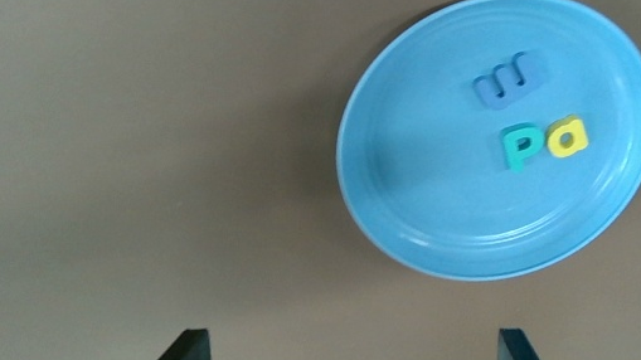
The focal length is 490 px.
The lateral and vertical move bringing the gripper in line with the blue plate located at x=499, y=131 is 8 cm to the right and 6 cm up.
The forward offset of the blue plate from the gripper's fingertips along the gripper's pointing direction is 15 cm.
